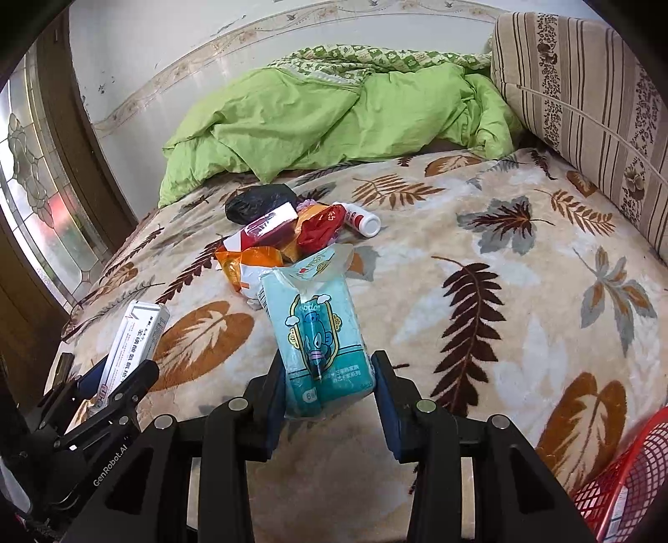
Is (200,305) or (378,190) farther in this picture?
(378,190)

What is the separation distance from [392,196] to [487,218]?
16.0 centimetres

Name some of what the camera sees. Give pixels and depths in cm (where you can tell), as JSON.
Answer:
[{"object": "small white bottle", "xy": [361, 219], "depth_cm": 31.0}, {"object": "leaf-patterned blanket", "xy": [501, 293], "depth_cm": 20.2}, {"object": "red mesh basket", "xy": [626, 489]}, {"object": "teal tissue pack", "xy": [322, 334], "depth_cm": 10.4}, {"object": "medicine box", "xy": [134, 338], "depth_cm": 16.0}]

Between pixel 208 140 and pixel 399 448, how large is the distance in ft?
2.457

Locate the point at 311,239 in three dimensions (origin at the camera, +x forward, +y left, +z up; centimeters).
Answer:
(29.3, 2.1, 5.7)

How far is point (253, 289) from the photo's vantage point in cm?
25.1

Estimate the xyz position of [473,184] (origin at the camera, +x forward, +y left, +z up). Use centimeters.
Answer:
(35.5, -24.1, 17.4)

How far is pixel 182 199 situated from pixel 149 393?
2.207ft

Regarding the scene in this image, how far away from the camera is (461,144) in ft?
1.791

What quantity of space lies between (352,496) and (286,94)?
748 mm

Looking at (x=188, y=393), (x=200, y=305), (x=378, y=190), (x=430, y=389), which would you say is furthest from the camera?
(x=378, y=190)

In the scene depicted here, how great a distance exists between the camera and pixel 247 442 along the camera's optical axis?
0.064m

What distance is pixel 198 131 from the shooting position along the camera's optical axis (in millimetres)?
534

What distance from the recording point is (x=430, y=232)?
297 millimetres

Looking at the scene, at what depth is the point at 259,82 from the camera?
51.7cm

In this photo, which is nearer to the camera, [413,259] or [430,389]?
[430,389]

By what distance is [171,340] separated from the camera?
25.8cm

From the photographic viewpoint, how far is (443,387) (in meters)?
0.159
